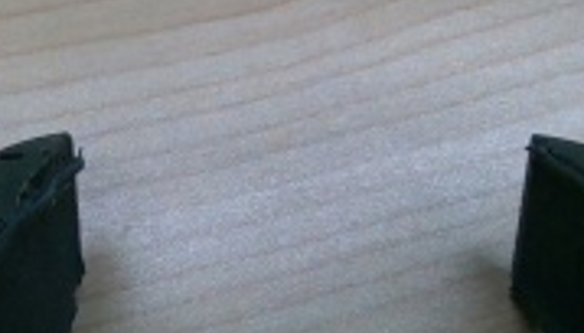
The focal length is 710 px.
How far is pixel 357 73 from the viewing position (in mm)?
126

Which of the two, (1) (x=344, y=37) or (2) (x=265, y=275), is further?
(1) (x=344, y=37)

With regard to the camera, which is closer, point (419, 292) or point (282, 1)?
point (419, 292)

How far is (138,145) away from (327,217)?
3.3 centimetres

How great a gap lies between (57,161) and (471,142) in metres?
0.069

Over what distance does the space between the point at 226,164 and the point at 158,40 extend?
0.092ft

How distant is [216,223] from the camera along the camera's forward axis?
11.1cm

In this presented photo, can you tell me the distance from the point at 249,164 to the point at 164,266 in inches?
0.85

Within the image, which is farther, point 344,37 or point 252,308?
point 344,37

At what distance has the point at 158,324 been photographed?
10.2 centimetres

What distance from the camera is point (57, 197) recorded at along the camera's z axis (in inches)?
3.13

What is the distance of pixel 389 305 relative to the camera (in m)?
0.107

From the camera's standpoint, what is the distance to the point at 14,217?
0.070 meters

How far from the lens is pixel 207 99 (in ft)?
0.396

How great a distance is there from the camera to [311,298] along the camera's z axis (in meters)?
0.106

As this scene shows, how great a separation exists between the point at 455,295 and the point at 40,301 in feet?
0.200

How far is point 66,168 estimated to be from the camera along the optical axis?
84 mm

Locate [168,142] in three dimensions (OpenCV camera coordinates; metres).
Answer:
(-0.021, -0.004, 0.116)

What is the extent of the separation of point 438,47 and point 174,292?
64 mm

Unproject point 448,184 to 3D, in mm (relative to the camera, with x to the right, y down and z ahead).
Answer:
(25, 3, 117)

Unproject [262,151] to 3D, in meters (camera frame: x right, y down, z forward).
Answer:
(-0.005, -0.002, 0.117)
